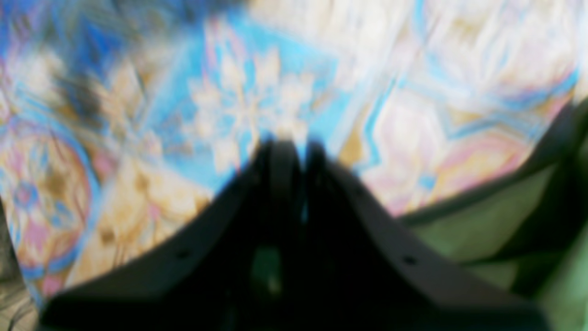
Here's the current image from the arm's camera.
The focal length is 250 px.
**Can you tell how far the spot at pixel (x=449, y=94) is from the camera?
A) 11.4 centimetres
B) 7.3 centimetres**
A

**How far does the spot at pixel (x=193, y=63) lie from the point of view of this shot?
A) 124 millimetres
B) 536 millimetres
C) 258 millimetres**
A

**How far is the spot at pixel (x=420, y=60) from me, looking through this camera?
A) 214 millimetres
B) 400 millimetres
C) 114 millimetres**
C

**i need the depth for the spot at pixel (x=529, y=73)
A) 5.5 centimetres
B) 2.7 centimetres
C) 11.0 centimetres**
C

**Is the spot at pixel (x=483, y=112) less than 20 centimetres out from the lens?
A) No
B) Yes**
B

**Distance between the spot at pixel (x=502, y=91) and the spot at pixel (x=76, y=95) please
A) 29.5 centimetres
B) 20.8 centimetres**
B

